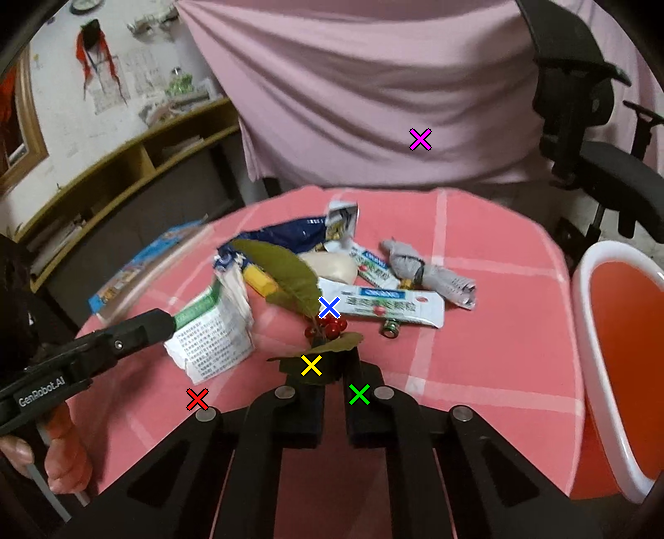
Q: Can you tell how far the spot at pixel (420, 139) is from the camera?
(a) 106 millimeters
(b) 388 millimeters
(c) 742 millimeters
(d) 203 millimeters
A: c
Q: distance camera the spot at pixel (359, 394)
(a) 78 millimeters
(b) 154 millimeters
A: a
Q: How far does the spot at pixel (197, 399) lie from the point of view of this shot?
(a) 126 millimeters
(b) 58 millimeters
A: a
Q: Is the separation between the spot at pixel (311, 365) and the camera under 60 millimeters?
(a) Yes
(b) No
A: b
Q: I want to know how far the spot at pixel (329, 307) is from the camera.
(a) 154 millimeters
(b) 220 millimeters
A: a
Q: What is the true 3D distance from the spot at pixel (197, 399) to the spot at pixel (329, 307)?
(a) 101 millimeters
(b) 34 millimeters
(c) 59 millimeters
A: a
